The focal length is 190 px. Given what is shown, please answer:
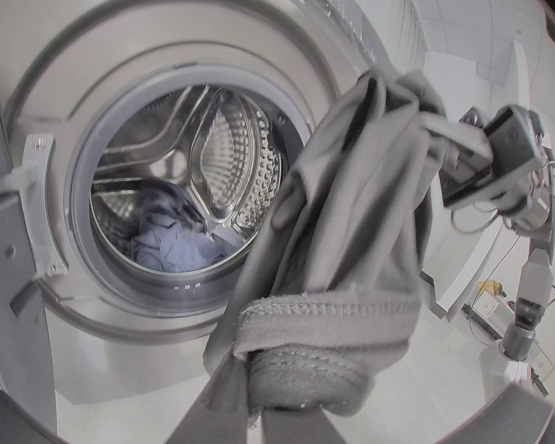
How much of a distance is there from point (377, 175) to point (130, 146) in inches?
17.35

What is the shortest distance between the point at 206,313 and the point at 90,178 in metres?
0.253

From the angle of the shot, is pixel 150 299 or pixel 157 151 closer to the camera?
pixel 150 299

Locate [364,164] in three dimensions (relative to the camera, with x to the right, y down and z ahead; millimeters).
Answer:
(43, -29, 90)

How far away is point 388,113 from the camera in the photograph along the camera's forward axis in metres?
0.097

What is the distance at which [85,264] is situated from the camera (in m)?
0.119

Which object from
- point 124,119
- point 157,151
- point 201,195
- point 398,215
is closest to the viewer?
point 398,215

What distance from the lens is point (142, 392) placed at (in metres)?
0.247

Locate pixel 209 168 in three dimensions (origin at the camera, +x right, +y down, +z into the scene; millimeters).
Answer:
(-176, -145, 464)

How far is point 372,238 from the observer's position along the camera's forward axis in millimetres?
82

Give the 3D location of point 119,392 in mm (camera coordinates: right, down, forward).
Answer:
(-312, 347, 201)

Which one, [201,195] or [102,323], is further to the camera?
[201,195]

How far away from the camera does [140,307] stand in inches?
7.12

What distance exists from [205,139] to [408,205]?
45.0cm

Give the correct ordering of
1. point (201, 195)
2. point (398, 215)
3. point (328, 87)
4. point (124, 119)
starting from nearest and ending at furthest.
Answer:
point (398, 215)
point (124, 119)
point (328, 87)
point (201, 195)

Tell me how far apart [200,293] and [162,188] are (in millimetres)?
289

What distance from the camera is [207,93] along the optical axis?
1.238 feet

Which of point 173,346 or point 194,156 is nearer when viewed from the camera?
point 173,346

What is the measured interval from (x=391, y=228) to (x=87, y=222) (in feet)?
0.708

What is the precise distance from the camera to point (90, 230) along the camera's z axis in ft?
0.380

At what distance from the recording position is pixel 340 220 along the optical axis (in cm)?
8.5

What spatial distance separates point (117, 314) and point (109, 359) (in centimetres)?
10.6

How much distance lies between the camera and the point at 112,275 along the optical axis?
0.146 m
